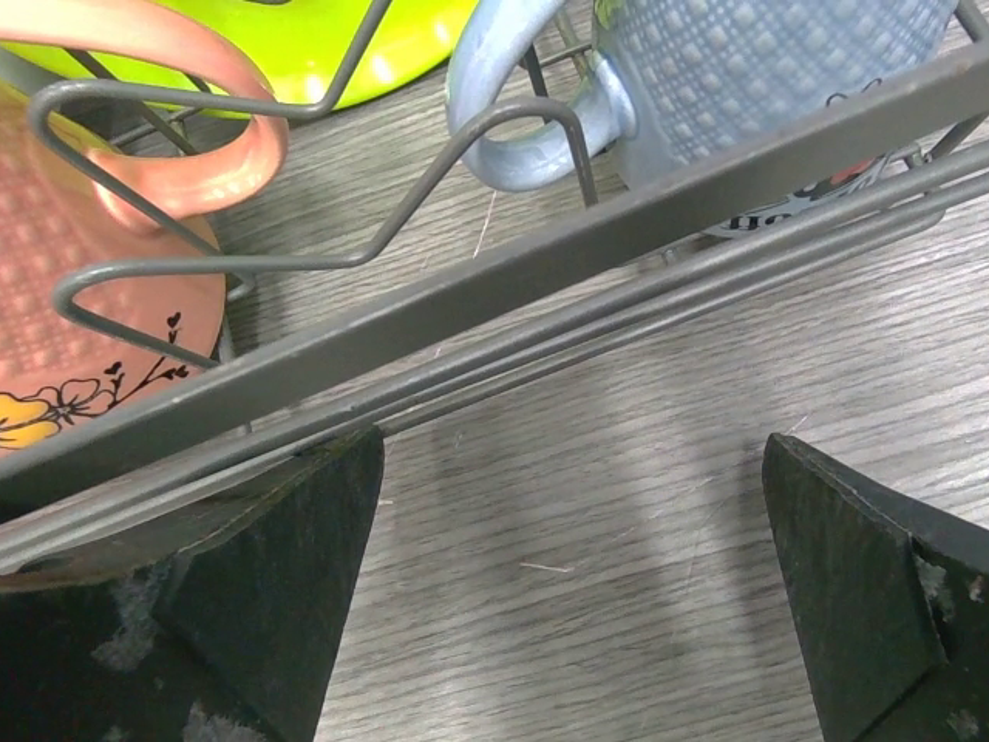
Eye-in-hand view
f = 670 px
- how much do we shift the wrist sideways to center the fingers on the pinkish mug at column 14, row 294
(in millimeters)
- 97 millimeters to the left.
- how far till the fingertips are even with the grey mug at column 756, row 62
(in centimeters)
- ~2.1 centimeters.
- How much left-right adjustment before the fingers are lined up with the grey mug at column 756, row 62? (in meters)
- 0.030 meters to the right.
